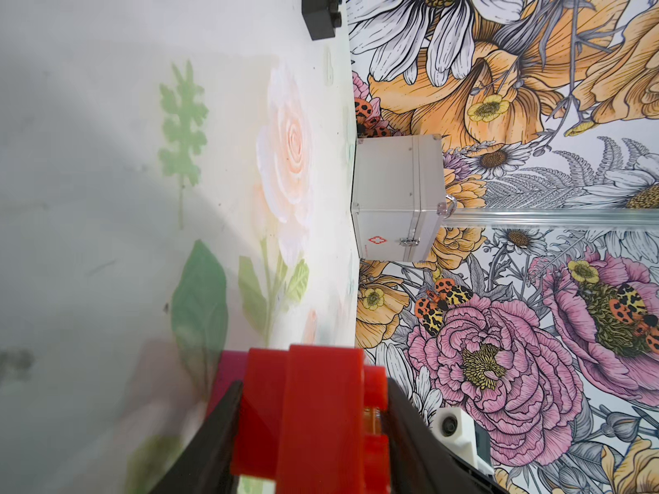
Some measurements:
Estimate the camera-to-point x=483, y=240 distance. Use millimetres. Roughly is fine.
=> About 807 mm
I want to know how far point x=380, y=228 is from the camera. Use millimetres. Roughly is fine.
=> About 559 mm
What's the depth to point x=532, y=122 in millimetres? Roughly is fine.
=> About 548 mm
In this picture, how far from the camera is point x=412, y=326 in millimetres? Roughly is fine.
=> About 740 mm
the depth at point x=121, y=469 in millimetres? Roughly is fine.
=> About 65 mm
